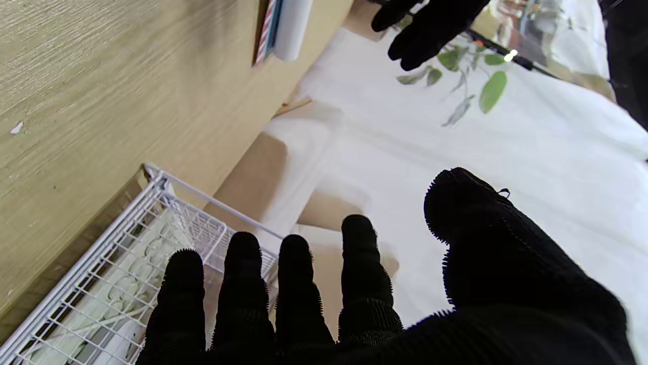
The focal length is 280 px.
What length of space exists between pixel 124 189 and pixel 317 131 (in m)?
0.485

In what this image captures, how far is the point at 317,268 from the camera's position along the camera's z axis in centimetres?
53.5

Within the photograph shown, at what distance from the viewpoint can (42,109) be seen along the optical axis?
0.491 feet

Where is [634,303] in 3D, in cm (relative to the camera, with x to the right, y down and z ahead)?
(71.5, 26.6, 60.0)

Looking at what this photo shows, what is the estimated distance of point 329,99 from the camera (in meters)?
0.734

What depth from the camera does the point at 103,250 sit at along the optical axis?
0.228m

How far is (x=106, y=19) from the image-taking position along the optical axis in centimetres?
15.7

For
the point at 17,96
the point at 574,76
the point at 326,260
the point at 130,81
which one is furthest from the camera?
the point at 574,76

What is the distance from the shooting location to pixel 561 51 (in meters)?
0.867

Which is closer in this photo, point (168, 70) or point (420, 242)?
point (168, 70)

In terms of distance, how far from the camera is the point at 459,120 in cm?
74.4

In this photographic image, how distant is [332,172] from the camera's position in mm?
650

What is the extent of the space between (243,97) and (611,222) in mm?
906

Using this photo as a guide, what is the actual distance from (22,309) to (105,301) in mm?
58

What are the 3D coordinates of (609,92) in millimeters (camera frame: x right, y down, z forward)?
(903, -282, 830)

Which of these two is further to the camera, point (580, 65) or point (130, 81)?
point (580, 65)

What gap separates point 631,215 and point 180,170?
102.6 centimetres

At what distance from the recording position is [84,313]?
0.212m

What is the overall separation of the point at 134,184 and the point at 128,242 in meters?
0.058

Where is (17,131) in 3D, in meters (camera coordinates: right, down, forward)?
(-0.158, -0.028, 0.144)

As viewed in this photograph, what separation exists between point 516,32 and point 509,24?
0.119 ft

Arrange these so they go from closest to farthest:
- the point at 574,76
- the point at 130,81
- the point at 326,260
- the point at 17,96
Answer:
the point at 17,96 < the point at 130,81 < the point at 326,260 < the point at 574,76

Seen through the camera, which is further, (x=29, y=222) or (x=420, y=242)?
(x=420, y=242)
